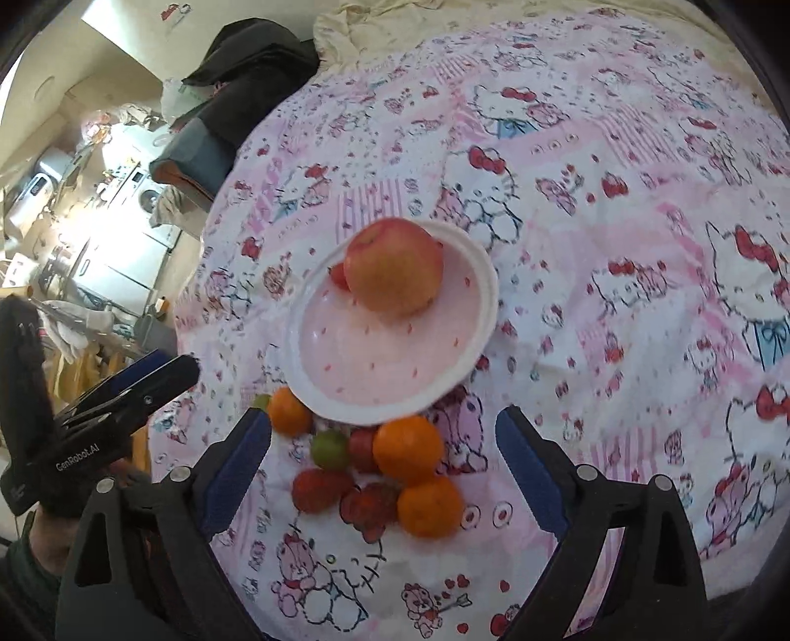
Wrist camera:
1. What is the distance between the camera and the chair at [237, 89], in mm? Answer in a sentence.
Along the camera's viewing axis, the chair at [237, 89] is 631 mm out.
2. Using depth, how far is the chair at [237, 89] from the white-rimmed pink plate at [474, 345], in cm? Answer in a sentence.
Measured point to point, the chair at [237, 89] and the white-rimmed pink plate at [474, 345] are 99 cm apart.
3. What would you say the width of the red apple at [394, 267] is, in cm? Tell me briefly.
The width of the red apple at [394, 267] is 8 cm.
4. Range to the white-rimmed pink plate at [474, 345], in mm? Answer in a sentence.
The white-rimmed pink plate at [474, 345] is at a depth of 201 mm.
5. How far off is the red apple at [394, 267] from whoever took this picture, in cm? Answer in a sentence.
The red apple at [394, 267] appears at a camera distance of 22 cm.
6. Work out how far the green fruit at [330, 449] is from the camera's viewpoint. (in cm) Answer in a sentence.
Seen from the camera, the green fruit at [330, 449] lies at a depth of 21 cm.
